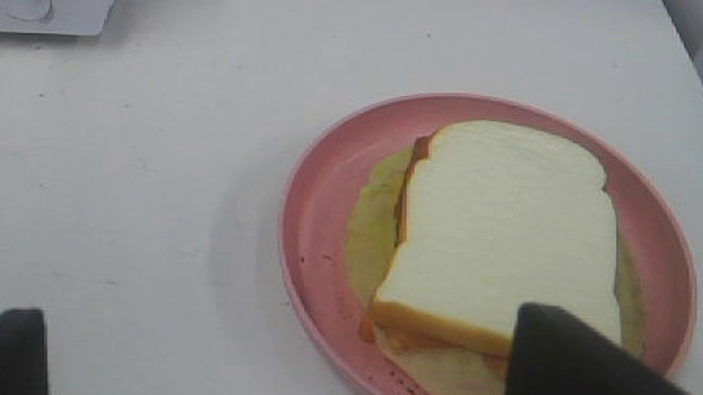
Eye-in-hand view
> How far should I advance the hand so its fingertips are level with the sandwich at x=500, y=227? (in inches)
Approx. 9.4 in.
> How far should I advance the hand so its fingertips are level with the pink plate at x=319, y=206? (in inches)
Approx. 11.7 in.
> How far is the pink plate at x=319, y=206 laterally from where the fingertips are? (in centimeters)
For the pink plate at x=319, y=206: 2.9 cm right.
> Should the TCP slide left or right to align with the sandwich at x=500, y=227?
I'd say right.
